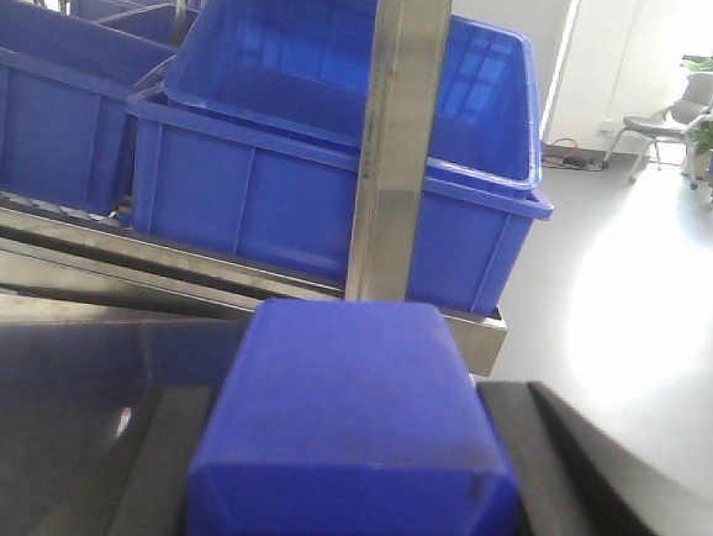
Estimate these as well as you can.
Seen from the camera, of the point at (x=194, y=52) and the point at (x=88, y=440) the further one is the point at (x=194, y=52).
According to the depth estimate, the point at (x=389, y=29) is twenty-one inches from the camera.
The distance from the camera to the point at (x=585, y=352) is eighty-six inches.
